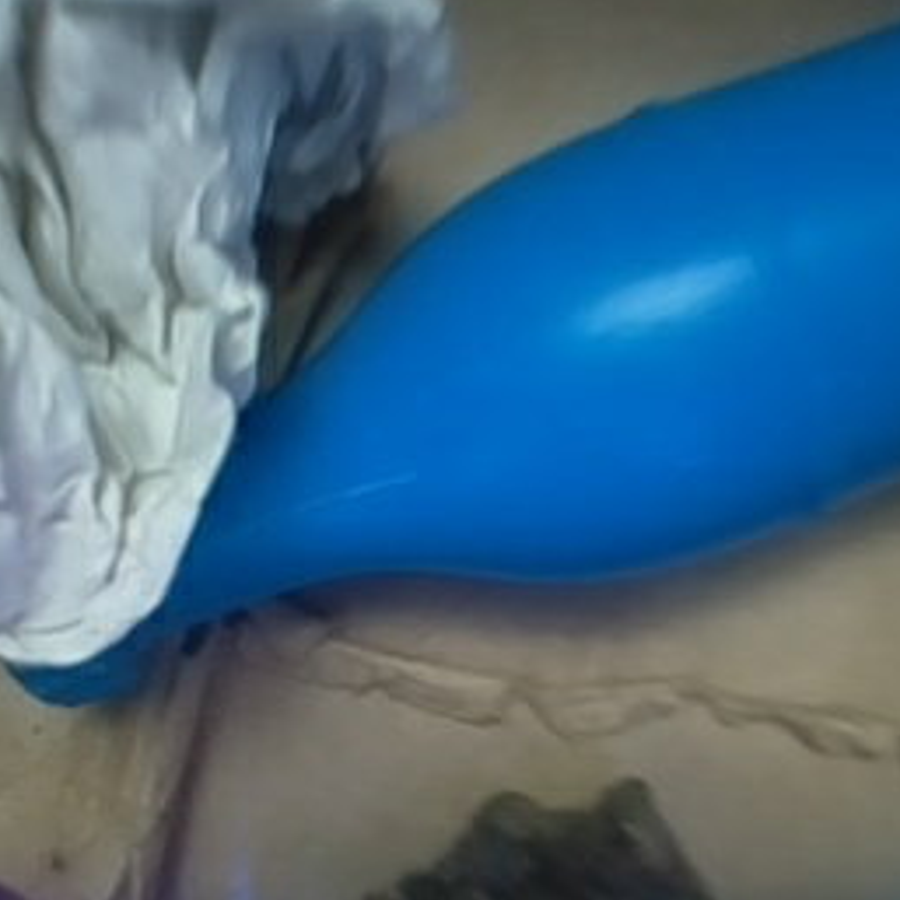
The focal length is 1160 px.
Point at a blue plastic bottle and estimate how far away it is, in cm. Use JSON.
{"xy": [821, 274], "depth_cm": 7.5}
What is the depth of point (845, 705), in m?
0.10
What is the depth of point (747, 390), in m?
0.07
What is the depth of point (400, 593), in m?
0.10
